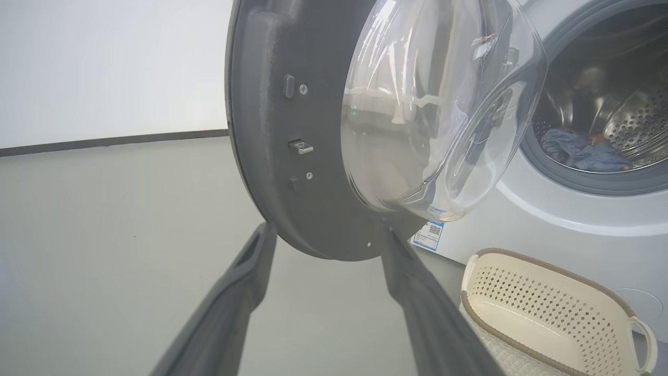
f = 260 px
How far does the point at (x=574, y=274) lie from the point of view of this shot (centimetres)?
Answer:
The camera is 49.0 centimetres from the point at (x=574, y=274).
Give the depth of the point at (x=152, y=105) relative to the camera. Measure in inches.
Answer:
Looks like 46.6 inches.
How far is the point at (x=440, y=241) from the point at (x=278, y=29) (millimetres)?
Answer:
Approximately 644 millimetres.
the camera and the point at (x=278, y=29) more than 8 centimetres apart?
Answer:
Yes
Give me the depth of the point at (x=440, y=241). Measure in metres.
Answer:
Around 0.670 metres.
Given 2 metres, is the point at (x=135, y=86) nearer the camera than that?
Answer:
Yes
